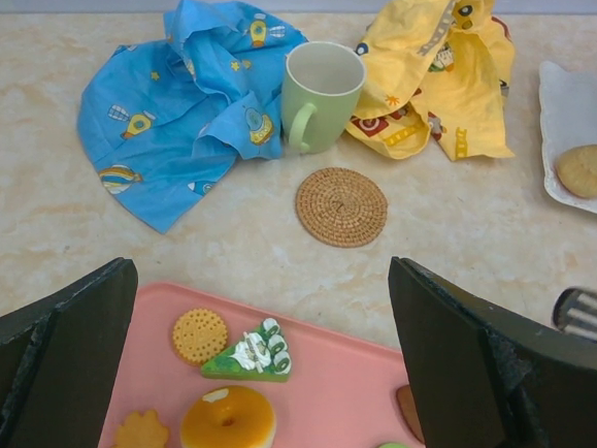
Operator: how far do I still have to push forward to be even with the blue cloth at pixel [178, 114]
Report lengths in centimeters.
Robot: 33.1 cm
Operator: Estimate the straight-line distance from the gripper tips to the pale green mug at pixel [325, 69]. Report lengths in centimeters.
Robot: 37.7 cm
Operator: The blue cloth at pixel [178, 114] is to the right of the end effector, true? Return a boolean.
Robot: false
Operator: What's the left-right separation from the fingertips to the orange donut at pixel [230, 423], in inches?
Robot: left 0.9 in
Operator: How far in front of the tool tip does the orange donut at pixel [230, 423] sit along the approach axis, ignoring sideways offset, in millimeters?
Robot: 8 mm
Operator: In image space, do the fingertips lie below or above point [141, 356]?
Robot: above
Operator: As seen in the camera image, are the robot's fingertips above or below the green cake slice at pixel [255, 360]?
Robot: above
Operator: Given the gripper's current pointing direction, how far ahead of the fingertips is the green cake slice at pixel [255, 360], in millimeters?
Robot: 54 mm
